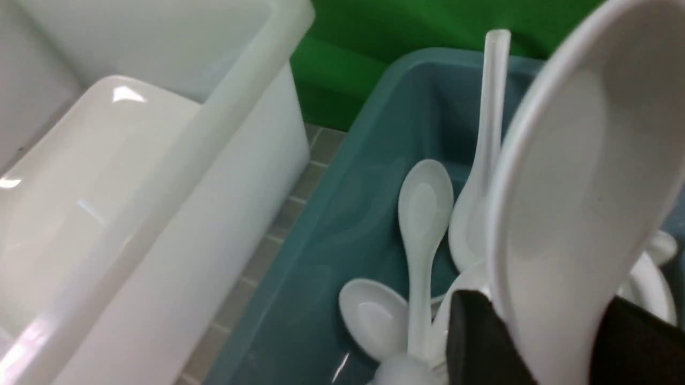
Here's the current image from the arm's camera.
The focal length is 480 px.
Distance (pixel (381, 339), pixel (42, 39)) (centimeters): 50.4
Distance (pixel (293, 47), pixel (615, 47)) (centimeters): 25.6
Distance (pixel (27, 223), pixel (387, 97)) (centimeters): 34.8
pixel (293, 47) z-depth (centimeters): 32.3
